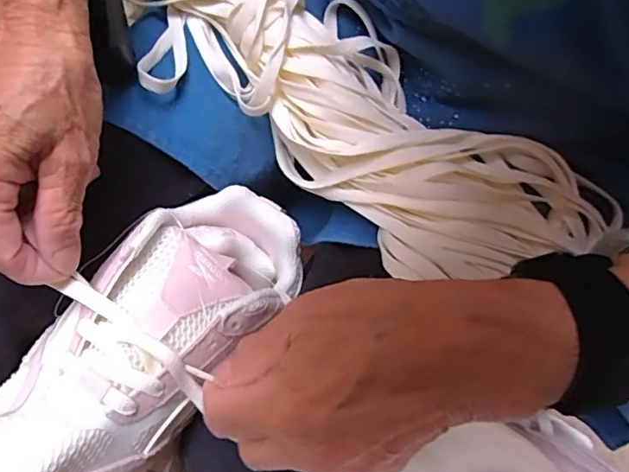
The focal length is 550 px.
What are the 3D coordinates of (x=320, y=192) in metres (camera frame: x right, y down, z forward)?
(0.002, -0.026, 0.330)

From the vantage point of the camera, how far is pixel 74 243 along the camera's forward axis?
0.822ft

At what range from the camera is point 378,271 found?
313 mm

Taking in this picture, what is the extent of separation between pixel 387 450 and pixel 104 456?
0.131 meters

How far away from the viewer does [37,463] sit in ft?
0.726

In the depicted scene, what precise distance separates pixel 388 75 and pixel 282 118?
7.0 cm

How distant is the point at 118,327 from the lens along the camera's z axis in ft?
0.844

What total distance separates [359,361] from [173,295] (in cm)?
11.0

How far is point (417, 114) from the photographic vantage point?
1.140 feet

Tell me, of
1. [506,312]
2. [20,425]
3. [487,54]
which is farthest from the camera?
[487,54]

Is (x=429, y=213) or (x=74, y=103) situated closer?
(x=74, y=103)

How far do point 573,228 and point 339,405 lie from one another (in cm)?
17.9

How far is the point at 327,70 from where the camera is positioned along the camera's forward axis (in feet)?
1.018

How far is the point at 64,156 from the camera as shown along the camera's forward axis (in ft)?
0.742

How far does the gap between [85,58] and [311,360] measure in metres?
0.163

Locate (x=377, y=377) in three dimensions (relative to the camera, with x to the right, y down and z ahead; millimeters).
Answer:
(21, 52, 207)

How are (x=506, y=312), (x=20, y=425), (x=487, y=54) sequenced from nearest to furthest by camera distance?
(x=506, y=312) < (x=20, y=425) < (x=487, y=54)

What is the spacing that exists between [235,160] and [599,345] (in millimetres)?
211

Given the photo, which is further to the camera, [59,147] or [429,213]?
[429,213]

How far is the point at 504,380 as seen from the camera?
0.207 meters

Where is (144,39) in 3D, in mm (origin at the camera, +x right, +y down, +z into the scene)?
(-107, -123, 327)

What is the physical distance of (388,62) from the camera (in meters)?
0.336
